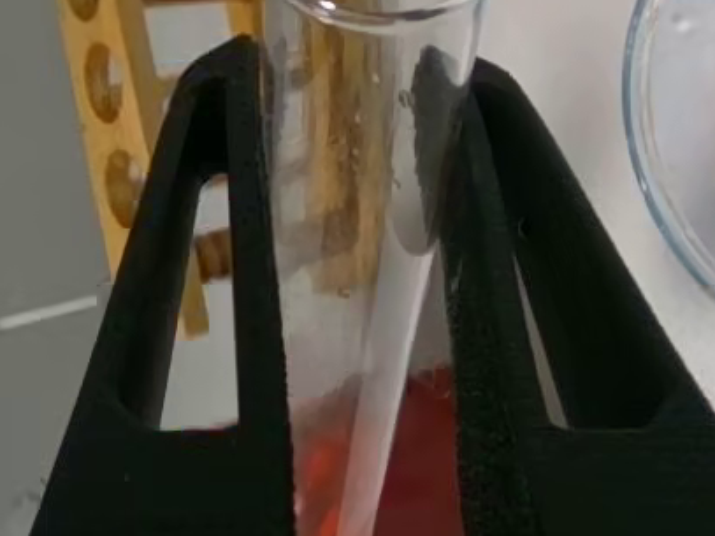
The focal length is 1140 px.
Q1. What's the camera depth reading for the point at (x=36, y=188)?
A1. 0.499 meters.

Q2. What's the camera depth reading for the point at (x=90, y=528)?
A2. 0.077 meters.

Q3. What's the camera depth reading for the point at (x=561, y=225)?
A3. 0.107 meters.

